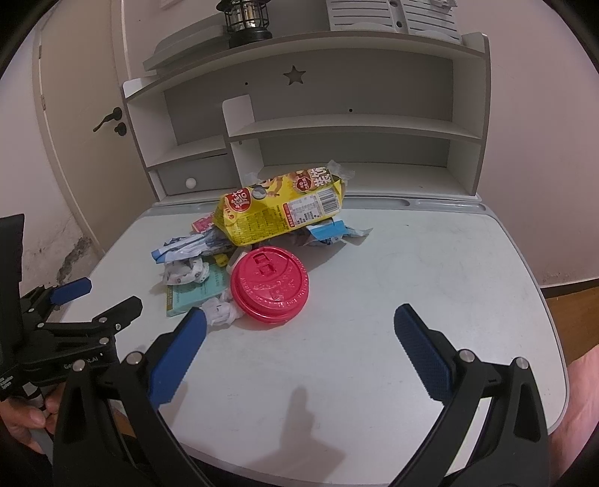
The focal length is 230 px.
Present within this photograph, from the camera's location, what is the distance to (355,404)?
0.511 ft

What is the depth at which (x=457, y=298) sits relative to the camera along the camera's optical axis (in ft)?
0.70

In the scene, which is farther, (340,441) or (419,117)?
(419,117)

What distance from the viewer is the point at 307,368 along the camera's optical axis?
18.8 cm

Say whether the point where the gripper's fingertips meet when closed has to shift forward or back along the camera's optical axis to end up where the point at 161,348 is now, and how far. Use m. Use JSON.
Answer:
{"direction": "back", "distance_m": 0.060}

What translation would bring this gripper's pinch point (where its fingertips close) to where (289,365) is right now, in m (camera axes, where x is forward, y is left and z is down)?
(0.063, 0.011, 0.074)

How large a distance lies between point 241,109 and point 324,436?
0.55m

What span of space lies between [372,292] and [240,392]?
0.17 metres

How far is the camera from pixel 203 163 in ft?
1.47

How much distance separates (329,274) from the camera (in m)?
0.27

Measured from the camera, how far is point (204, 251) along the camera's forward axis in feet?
0.91

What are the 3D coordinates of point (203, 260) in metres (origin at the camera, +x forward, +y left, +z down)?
(0.293, 0.133, 0.021)

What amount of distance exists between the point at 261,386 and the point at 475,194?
0.50 meters

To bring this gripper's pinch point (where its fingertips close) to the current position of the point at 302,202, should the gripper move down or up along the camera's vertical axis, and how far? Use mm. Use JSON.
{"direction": "up", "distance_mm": 82}

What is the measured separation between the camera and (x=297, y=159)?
54.8 centimetres

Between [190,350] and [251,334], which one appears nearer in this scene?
[190,350]

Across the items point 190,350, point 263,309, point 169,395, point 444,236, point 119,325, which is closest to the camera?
point 169,395

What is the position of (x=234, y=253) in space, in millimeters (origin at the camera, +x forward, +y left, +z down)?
(288, 86, 10)

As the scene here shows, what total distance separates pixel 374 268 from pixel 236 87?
50.4 cm

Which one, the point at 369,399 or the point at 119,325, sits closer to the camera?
the point at 119,325

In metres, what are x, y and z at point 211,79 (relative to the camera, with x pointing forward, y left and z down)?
(0.428, 0.220, -0.411)

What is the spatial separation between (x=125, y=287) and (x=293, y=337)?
0.29 metres

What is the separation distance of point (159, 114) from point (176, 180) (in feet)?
0.69

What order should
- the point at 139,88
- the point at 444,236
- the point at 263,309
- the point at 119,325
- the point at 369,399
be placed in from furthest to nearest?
1. the point at 139,88
2. the point at 444,236
3. the point at 263,309
4. the point at 369,399
5. the point at 119,325

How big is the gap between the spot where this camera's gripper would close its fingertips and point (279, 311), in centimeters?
8.9

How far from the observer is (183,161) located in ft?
1.44

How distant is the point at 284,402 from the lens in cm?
16.4
